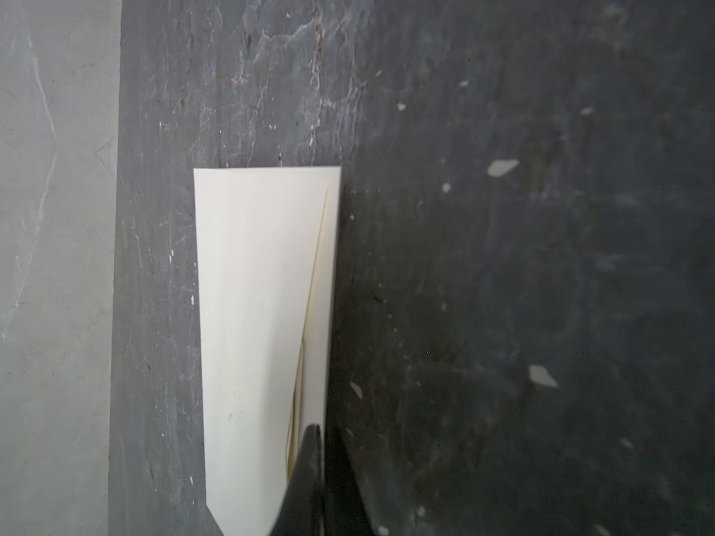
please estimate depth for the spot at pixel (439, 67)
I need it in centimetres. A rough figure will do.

Approximately 9 cm.

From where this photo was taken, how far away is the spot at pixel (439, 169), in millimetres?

Somewhere near 94 mm.

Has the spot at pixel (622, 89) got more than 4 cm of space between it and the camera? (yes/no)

Yes

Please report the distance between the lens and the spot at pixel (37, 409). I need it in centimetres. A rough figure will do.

Depth: 38 cm.

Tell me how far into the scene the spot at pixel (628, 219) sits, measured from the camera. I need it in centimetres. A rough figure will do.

Around 7 cm.

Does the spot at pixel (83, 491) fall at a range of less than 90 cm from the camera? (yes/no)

Yes

